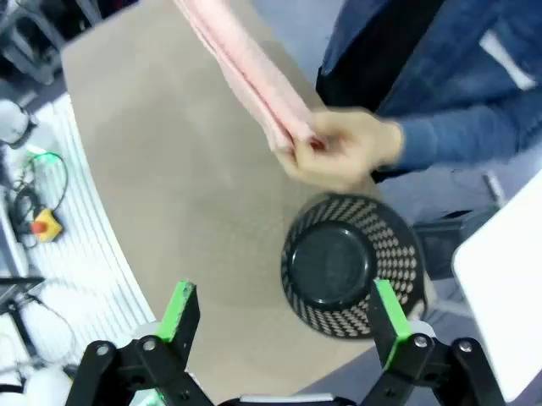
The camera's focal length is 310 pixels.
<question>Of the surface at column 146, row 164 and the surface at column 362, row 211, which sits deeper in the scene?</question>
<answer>The surface at column 146, row 164.</answer>
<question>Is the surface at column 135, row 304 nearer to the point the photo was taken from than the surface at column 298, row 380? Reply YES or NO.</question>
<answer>NO.</answer>
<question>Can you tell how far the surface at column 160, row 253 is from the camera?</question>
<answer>66.5 cm.</answer>
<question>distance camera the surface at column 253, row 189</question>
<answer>69.4 cm.</answer>
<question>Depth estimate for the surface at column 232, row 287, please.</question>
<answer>65.8 cm.</answer>
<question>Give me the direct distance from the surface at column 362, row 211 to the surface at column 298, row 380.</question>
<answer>40.8 cm.</answer>
